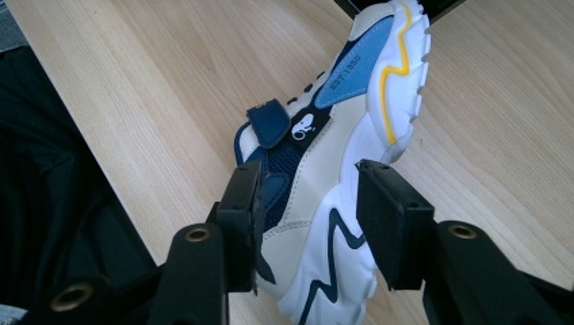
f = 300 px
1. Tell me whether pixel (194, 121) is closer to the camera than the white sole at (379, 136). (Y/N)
N
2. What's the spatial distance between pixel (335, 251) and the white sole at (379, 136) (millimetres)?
Around 62 millimetres.
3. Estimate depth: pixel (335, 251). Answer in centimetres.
Somewhere near 14.2 centimetres.
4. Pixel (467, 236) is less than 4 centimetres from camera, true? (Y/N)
N
